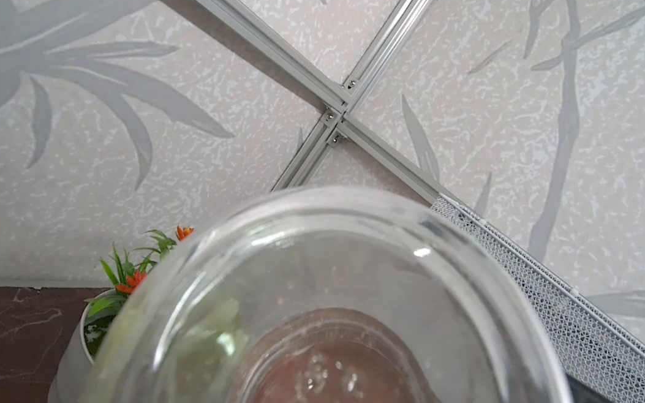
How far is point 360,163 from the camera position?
68.4cm

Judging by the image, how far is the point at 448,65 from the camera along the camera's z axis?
0.636 meters

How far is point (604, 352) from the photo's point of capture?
0.446 meters

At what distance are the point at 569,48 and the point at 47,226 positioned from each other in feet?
2.335

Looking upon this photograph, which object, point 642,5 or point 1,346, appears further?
point 642,5

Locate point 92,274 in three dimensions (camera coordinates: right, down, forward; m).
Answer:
(-0.315, 0.092, 0.588)

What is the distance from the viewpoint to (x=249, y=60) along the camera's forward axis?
0.558 metres

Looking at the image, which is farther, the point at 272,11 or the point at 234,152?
the point at 234,152

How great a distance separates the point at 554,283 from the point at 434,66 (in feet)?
1.150

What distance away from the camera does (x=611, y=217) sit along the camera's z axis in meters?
0.494

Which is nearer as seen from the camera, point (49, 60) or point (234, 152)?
point (49, 60)

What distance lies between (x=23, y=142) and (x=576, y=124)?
25.88 inches

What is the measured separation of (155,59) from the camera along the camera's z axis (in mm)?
480

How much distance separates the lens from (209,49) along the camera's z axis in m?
0.514

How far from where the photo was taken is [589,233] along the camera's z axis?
50.4 cm

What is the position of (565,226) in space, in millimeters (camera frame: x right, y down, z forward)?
(314, 29, 519)

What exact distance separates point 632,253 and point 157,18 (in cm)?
60.4
